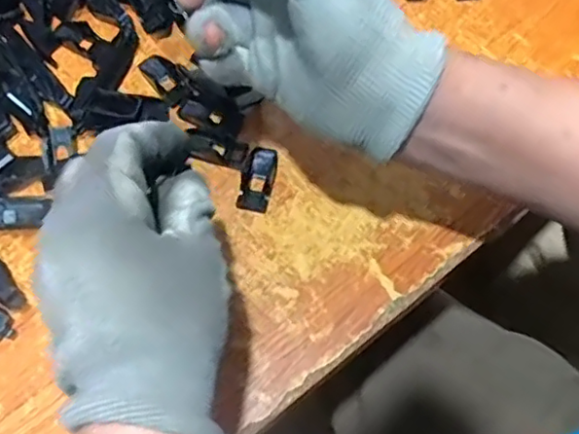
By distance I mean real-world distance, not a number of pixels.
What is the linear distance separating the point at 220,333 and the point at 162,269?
0.110ft

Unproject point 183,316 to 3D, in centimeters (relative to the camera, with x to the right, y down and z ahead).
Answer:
(-4.0, 3.8, 23.5)

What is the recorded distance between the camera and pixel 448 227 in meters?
0.369

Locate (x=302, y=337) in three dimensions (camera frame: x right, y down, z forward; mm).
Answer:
(7, 66, 340)

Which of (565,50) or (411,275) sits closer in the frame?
(411,275)

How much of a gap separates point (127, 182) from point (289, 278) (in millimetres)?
132

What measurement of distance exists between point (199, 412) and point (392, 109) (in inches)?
5.94

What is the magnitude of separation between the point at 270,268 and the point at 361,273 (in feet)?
0.172

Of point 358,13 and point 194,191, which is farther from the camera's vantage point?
point 194,191

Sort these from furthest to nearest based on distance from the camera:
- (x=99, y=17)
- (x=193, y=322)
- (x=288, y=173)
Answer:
1. (x=99, y=17)
2. (x=288, y=173)
3. (x=193, y=322)

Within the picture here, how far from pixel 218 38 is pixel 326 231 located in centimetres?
13.6

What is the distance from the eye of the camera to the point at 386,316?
1.134ft

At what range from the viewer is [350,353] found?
13.30 inches

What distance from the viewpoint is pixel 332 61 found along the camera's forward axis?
10.71 inches

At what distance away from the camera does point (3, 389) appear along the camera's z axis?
1.085 ft

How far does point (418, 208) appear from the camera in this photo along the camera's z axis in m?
0.372

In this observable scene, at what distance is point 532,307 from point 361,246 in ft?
1.013

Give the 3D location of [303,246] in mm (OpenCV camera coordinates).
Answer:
(8, 17, 364)

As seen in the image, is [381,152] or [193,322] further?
[381,152]

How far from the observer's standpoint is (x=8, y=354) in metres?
0.338

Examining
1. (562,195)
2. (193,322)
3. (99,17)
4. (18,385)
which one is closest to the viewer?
(193,322)

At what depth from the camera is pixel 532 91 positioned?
27.2cm

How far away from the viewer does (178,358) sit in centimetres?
22.8
